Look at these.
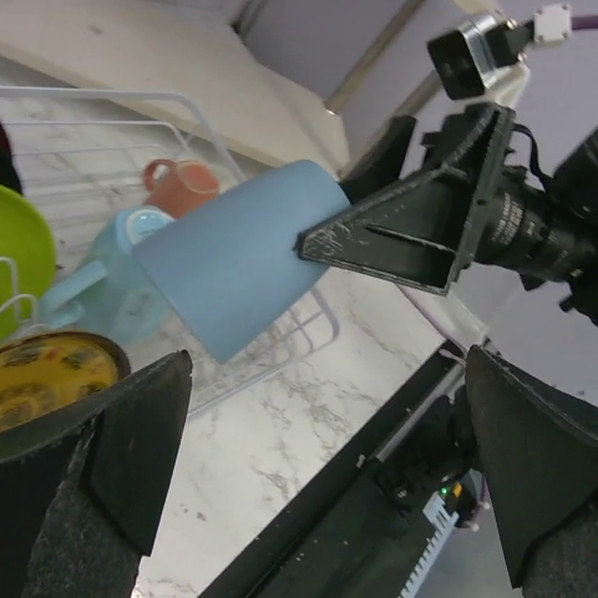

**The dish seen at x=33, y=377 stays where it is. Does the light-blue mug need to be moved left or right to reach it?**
left

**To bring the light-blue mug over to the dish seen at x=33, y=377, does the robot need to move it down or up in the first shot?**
down

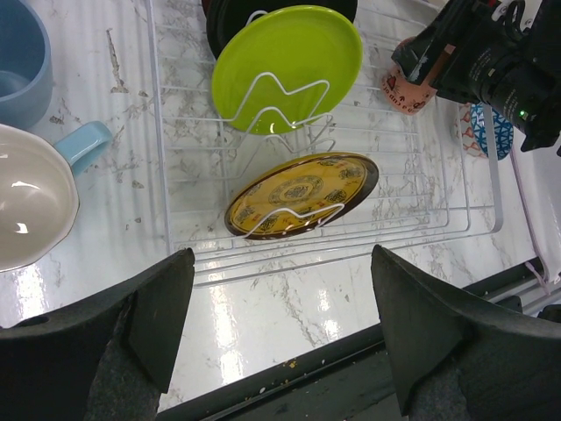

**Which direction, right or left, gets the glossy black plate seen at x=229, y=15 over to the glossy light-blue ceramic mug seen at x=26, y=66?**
left

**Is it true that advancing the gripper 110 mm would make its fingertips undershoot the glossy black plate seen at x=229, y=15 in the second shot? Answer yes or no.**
yes

